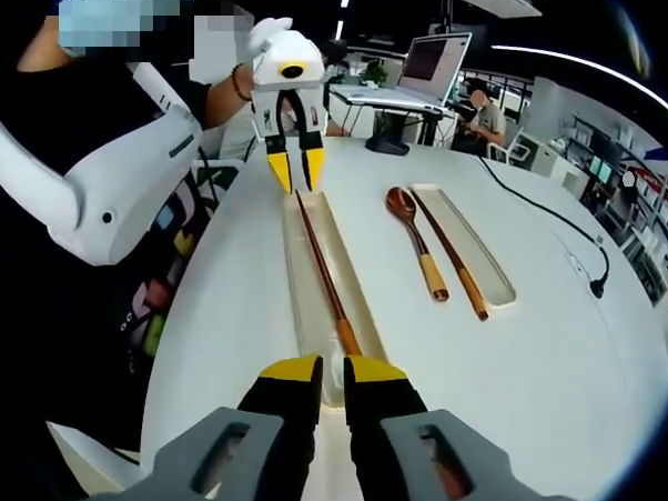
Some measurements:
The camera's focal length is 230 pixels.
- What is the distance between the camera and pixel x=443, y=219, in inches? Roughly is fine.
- 12 in
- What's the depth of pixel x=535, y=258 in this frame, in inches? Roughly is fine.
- 10 in
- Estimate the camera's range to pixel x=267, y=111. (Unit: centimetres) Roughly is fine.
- 23 cm
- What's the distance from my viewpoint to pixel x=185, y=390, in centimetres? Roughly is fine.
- 13 cm
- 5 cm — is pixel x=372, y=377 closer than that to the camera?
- nope
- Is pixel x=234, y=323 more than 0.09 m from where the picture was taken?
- yep
